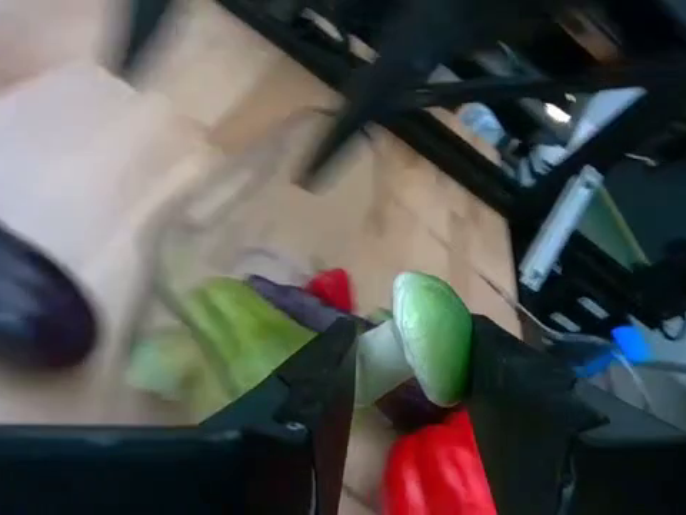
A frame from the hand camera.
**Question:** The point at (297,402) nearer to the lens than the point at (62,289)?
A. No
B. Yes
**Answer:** B

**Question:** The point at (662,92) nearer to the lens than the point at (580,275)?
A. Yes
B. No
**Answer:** A

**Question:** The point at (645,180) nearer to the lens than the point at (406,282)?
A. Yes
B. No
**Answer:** B

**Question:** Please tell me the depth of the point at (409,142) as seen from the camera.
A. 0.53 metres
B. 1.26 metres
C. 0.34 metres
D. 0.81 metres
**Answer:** A

